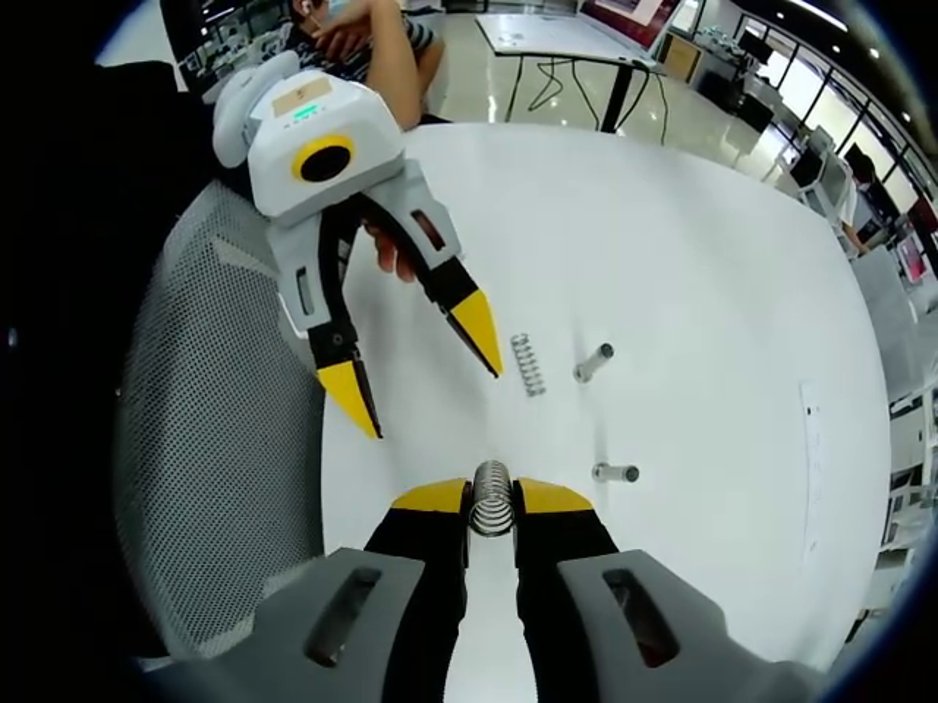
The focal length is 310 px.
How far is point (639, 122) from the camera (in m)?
1.772
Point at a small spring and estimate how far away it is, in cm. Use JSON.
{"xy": [522, 347], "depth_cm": 26.6}
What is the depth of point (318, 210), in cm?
13.1
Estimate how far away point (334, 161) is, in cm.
10.0
